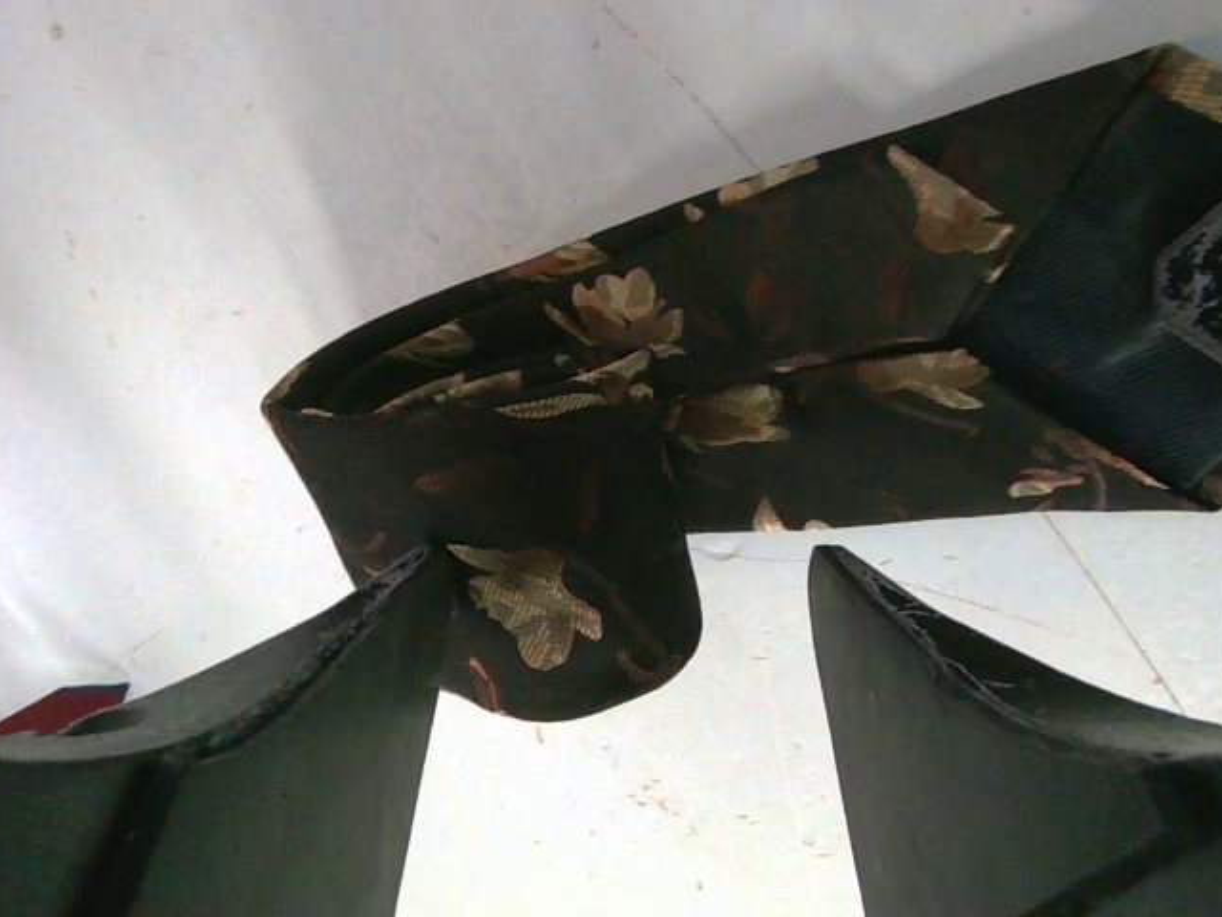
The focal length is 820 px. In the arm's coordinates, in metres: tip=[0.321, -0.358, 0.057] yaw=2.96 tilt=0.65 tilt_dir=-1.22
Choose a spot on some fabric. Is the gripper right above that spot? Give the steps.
Fabric: pixel (741, 367)
Where the gripper would land: (629, 557)
Gap right in the image ≈ 0.011 m
Gap up in the image ≈ 0.028 m
Image right, in the arm's axes = (cos(yaw), sin(yaw)) = (cos(2.96), sin(2.96)) = (-0.984, 0.181)
Image up, in the arm's axes = (-sin(yaw), cos(yaw)) = (-0.181, -0.984)
Move = gap right · image right + gap up · image up = 0.011 · (-0.984, 0.181) + 0.028 · (-0.181, -0.984) = (-0.016, -0.026) m
Goal = tip + move = (0.321, -0.358) + (-0.016, -0.026) = (0.305, -0.384) m
Length of the move = √((-0.016)² + (-0.026)²) = 0.031 m
Lined up (within 0.02 m)? 0.031 ≥ 0.02, so no
